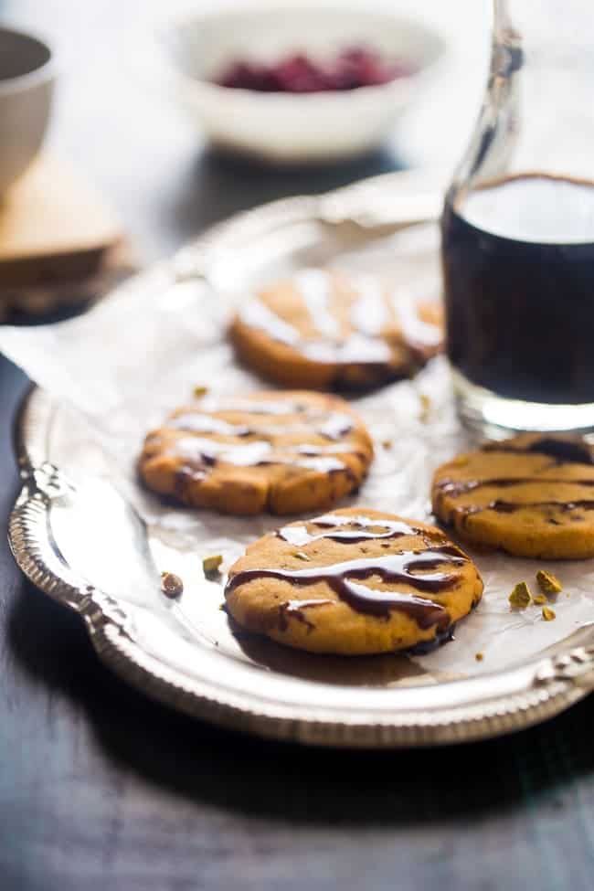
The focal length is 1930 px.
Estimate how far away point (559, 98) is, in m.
0.544
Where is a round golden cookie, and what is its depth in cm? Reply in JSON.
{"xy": [353, 584], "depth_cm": 47.9}
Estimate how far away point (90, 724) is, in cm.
46.4
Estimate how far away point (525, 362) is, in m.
0.550
